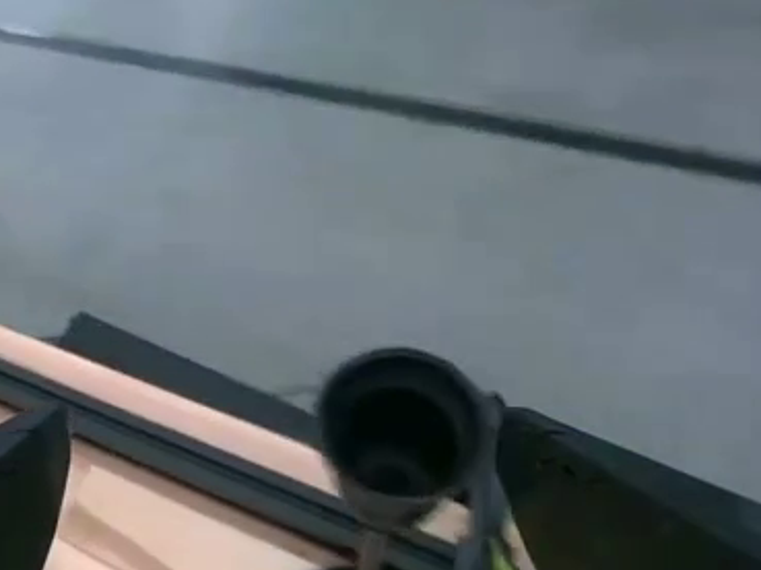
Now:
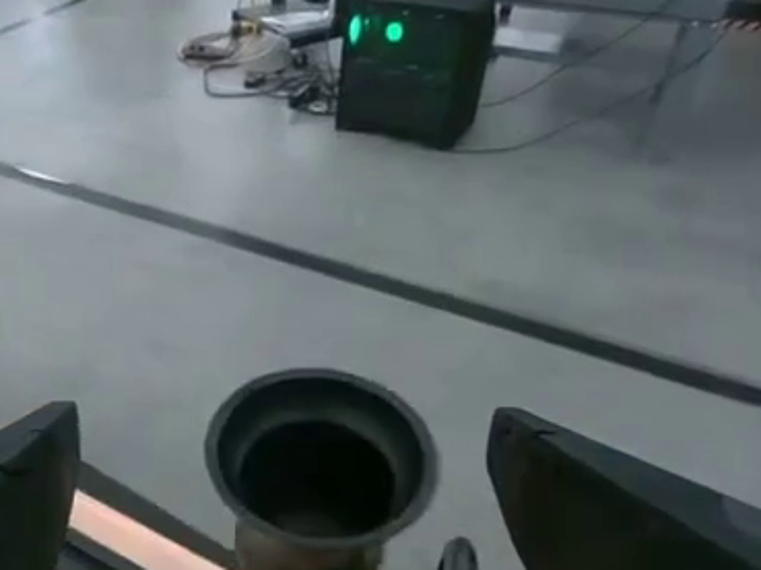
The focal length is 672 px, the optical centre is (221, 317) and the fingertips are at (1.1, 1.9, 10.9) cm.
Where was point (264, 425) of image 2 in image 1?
[351, 396]
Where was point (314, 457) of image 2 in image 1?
[390, 412]
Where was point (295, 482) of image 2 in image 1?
[377, 431]
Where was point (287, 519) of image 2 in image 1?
[367, 456]
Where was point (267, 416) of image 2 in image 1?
[354, 387]
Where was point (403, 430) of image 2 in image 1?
[459, 393]
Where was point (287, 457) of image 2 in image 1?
[369, 414]
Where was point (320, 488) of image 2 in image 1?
[396, 433]
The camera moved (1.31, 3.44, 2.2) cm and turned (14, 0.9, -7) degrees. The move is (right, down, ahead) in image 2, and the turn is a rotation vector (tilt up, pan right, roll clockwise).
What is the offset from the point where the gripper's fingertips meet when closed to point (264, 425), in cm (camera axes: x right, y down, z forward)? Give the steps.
Match in image 1: (351, 396)
Lens distortion: small
Without the rotation = (351, 396) rotated by (-14, -0.9, 7) degrees = (326, 586)
Shift in y = 586 - 425 = 161 px
Pixels from centre = 586 - 317 = 269 px
Depth = (focal length * move down - pixels from centre * move ahead) / shift = (672 * 3.44 - 269 * 2.2) / 161 = (2311.68 - 591.8) / 161 = 1719.88 / 161 = 10.7 cm
Right of the camera = (x - centre x) * depth / focal length = (264 - 221) * 10.7 / 672 = 0.7 cm
Down from the camera = (y - centre y) * depth / focal length = (425 - 317) * 10.7 / 672 = 1.7 cm
Offset = (right, down, depth) - fingertips = (0.7, 1.7, 10.7) - (1.1, 1.9, 10.9) = (-0.4, -0.2, -0.2) cm
Between the fingers? yes
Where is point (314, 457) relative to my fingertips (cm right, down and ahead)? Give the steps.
Match in image 1: (390, 412)
Lens distortion: small
Without the rotation = (390, 412) rotated by (-14, -0.9, 7) degrees = (366, 609)
Shift in y = 609 - 457 = 152 px
Pixels from centre = 609 - 317 = 292 px
Depth = (focal length * move down - pixels from centre * move ahead) / shift = (672 * 3.44 - 292 * 2.2) / 152 = (2311.68 - 642.4) / 152 = 1669.28 / 152 = 11.0 cm
Right of the camera = (x - centre x) * depth / focal length = (314 - 221) * 11.0 / 672 = 1.5 cm
Down from the camera = (y - centre y) * depth / focal length = (457 - 317) * 11.0 / 672 = 2.3 cm
Offset = (right, down, depth) - fingertips = (1.5, 2.3, 11.0) - (1.1, 1.9, 10.9) = (0.4, 0.4, 0.1) cm
Between the fingers? yes
